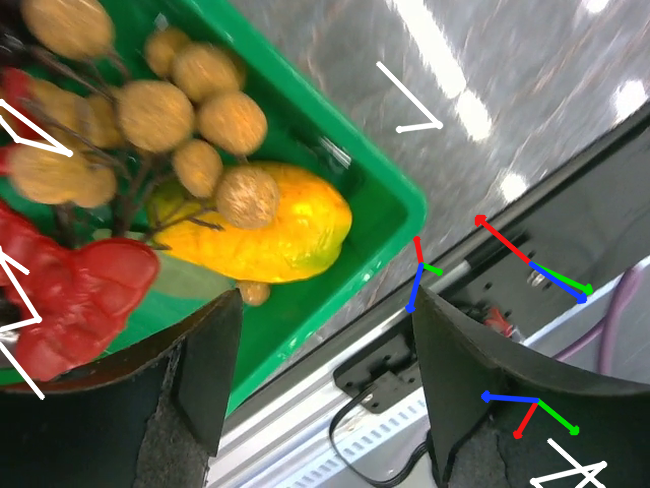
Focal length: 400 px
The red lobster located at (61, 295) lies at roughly 6.7 in from the camera.
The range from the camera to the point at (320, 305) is 9.0 in.
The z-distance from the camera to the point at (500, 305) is 12.9 in.
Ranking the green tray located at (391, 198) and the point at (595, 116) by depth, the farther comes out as the point at (595, 116).
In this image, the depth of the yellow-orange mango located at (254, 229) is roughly 7.4 in.
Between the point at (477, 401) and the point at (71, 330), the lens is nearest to the point at (477, 401).
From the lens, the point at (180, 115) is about 6.2 in away.
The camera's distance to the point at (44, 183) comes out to 5.7 in.
